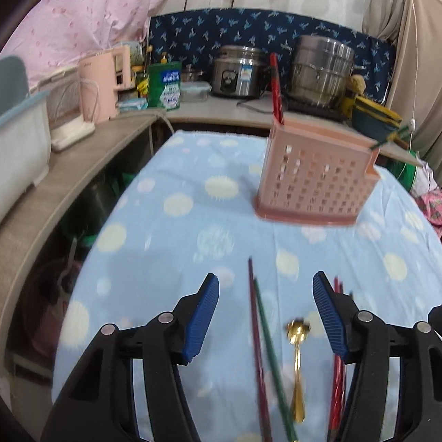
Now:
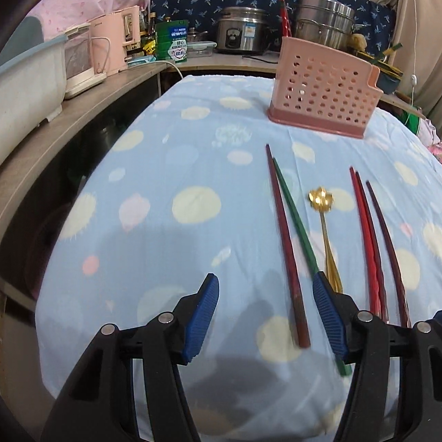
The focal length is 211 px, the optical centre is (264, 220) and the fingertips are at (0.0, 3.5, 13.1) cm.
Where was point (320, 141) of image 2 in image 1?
[307, 244]
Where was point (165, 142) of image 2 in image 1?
[147, 248]
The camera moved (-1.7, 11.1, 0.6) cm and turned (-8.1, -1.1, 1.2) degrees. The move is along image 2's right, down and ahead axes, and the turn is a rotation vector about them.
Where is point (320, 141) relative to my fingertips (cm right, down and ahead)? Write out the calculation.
In image 1: (307, 244)
Lens distortion: too large to triangulate
Depth ≈ 30.1 cm
Right of the camera ≈ 8.7 cm
Down from the camera ≈ -12.3 cm
Offset = (right, down, depth) - fingertips = (8.7, -12.3, 30.1) - (0.0, 3.5, 13.1) = (8.7, -15.8, 17.0) cm
Between the fingers? no
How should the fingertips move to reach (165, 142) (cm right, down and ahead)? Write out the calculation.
In image 1: (147, 248)
Lens distortion: too large to triangulate
Depth ≈ 24.7 cm
Right of the camera ≈ -13.3 cm
Down from the camera ≈ -10.5 cm
Offset = (right, down, depth) - fingertips = (-13.3, -10.5, 24.7) - (0.0, 3.5, 13.1) = (-13.3, -14.0, 11.6) cm
Between the fingers? no
